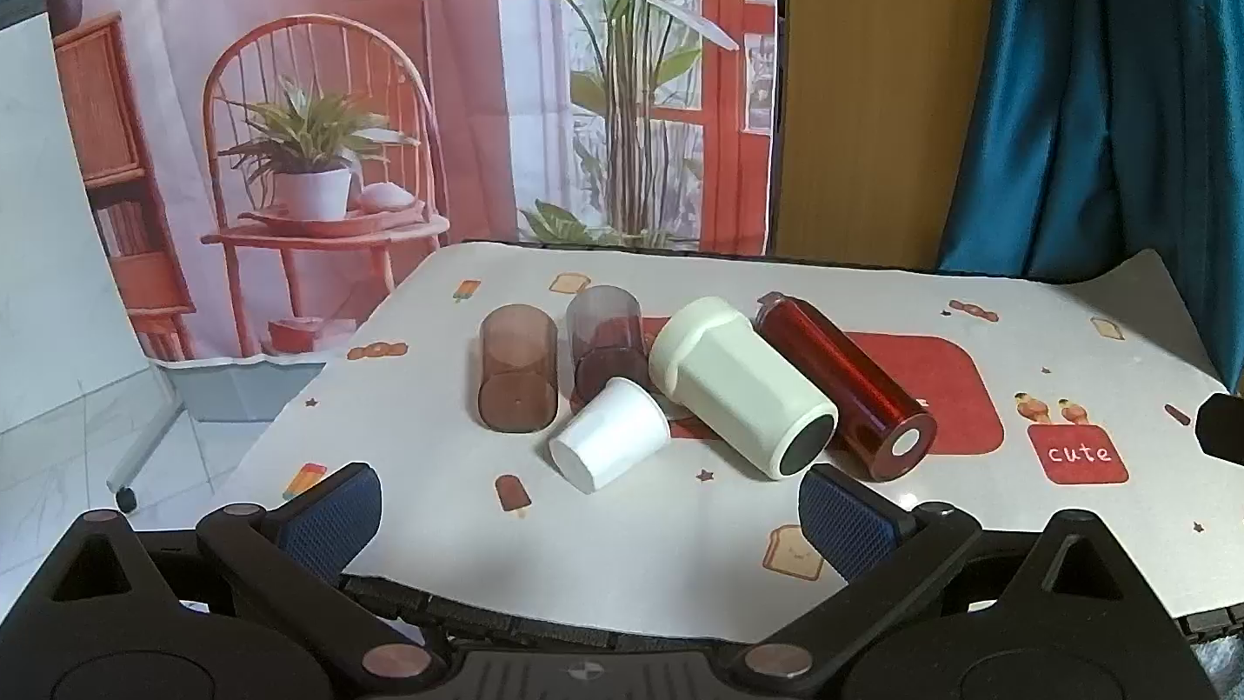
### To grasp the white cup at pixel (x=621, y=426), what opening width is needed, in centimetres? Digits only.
5.6

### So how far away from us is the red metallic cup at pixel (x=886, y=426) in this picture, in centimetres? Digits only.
42.3

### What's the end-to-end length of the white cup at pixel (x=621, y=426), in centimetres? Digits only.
8.4

